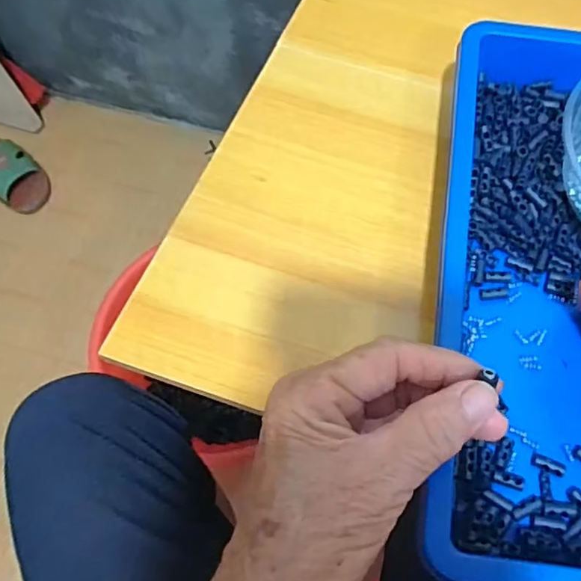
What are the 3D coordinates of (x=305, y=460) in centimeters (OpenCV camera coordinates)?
(0.7, 6.1, 19.5)

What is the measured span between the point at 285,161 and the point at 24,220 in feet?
2.46

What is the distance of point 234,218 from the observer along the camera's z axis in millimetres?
417

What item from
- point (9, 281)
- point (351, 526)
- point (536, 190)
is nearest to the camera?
point (351, 526)

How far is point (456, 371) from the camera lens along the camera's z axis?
0.695 ft

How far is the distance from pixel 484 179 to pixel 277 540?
288 millimetres

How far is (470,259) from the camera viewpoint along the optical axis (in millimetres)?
371

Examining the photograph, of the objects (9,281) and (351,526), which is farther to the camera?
(9,281)

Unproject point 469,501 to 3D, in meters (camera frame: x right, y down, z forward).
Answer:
(0.103, 0.121, 0.300)

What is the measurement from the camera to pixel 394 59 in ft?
1.56

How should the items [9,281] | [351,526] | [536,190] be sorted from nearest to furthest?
[351,526] < [536,190] < [9,281]

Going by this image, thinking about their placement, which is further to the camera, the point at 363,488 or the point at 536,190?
the point at 536,190

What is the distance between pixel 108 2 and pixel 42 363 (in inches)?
22.57

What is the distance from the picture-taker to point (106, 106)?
1194 millimetres

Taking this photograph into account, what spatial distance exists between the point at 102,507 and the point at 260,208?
25.0cm

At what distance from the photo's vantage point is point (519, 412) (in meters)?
0.32

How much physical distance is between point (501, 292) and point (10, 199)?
0.94 m

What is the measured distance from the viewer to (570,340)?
34.1cm

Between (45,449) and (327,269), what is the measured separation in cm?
25.7

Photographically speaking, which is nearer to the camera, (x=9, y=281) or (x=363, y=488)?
(x=363, y=488)

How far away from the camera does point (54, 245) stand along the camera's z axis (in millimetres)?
1001

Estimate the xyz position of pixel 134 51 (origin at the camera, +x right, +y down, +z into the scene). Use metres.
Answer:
(-0.250, -0.400, 1.033)

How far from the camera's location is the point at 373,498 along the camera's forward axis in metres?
0.18
